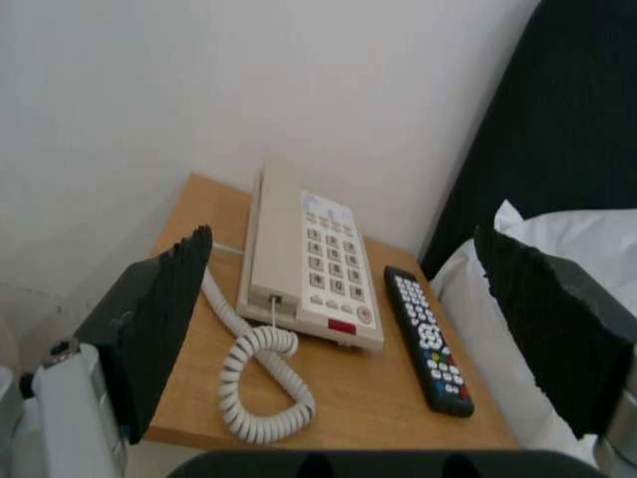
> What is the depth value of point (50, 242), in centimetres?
54 centimetres.
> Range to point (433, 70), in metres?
0.51 metres.
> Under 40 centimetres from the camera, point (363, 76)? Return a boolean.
False
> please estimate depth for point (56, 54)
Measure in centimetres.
45 centimetres.
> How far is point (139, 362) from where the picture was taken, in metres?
0.08 metres.
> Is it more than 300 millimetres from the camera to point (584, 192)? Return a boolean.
True
